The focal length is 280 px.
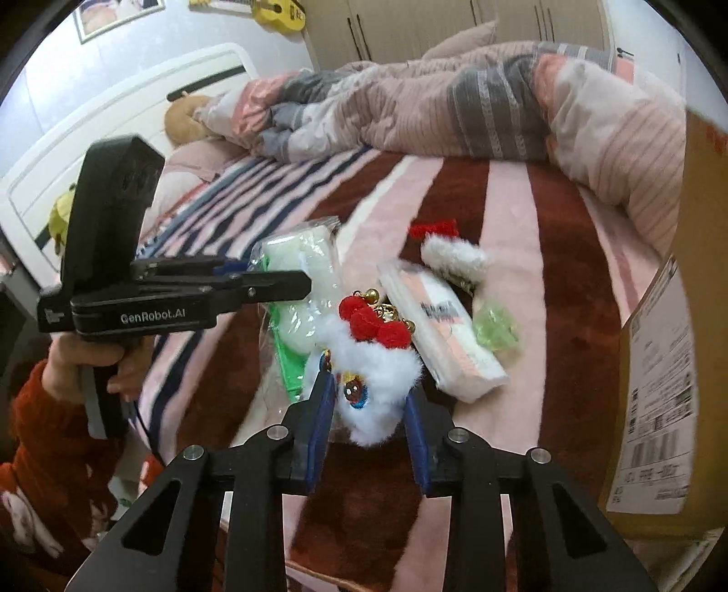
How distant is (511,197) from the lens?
0.280 meters

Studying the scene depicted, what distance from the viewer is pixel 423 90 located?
0.364m

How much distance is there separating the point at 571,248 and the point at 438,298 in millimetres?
154

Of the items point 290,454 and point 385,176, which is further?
point 385,176

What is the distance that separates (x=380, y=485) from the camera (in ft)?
0.477

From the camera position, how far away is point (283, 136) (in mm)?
566

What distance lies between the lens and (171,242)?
0.483 meters

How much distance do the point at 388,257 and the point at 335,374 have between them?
170 mm

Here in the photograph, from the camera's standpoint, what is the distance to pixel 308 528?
0.137 m

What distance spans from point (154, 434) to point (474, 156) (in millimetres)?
577

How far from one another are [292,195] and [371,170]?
142mm

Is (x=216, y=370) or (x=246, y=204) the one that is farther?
(x=246, y=204)

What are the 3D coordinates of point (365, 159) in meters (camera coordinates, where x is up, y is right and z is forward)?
(0.299, 0.005, 0.498)

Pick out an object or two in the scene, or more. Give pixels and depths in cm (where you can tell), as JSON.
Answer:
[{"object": "cardboard box", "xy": [655, 401]}, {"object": "tissue pack", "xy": [446, 333]}, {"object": "striped bed", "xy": [510, 214], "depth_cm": 25.9}, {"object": "green scrap", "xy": [496, 326], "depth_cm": 17.8}]

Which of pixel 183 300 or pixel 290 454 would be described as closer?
pixel 290 454

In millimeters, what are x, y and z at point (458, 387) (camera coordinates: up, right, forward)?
(-41, 51, 139)

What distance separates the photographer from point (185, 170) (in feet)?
2.232

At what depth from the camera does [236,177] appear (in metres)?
0.643
